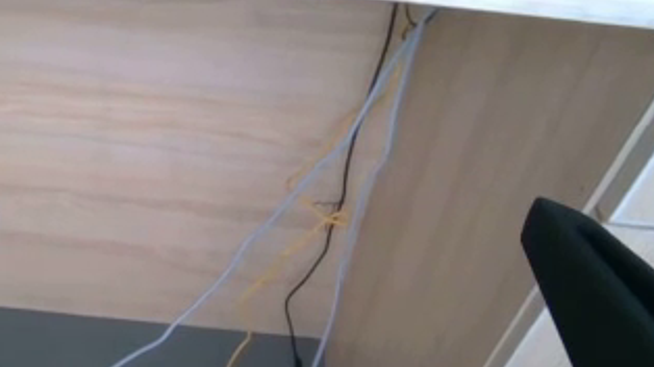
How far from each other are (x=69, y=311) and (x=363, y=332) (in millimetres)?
611

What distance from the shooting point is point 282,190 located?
3.523 ft

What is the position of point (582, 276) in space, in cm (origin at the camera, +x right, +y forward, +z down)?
(4.0, 11.7, 1.5)

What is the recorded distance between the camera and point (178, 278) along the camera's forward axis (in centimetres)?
120.8

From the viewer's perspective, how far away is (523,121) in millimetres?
575

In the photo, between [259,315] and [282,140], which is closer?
[282,140]

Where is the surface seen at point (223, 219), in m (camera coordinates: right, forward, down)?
(-0.171, 1.114, 0.060)

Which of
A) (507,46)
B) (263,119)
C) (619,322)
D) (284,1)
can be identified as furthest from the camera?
(263,119)

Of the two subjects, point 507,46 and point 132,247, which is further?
point 132,247

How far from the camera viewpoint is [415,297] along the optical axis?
0.79 meters

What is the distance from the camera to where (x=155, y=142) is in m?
1.00

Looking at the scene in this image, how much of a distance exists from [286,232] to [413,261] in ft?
1.14

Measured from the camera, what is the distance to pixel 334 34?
2.955ft

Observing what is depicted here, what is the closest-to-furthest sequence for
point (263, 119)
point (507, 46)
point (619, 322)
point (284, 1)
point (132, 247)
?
point (619, 322) < point (507, 46) < point (284, 1) < point (263, 119) < point (132, 247)

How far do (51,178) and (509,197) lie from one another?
74.1 centimetres

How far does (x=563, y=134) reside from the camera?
20.21 inches

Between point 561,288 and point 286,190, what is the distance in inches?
37.58

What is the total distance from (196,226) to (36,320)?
40.6cm

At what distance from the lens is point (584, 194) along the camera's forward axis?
18.80 inches

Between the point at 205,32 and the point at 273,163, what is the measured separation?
9.27 inches

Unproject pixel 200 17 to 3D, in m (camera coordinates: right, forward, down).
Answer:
(-0.163, 0.878, -0.211)

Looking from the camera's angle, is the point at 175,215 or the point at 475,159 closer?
the point at 475,159

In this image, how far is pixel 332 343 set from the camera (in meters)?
1.20
